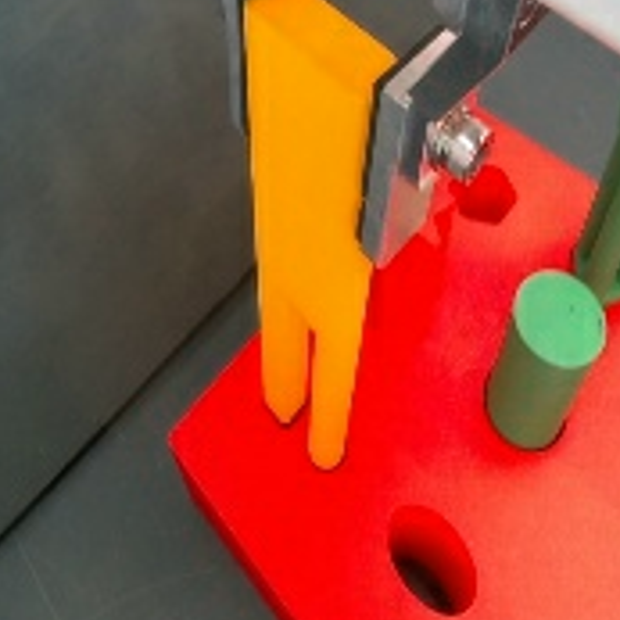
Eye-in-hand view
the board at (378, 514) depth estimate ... 23.2 cm.
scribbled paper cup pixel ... Can't see any scribbled paper cup.
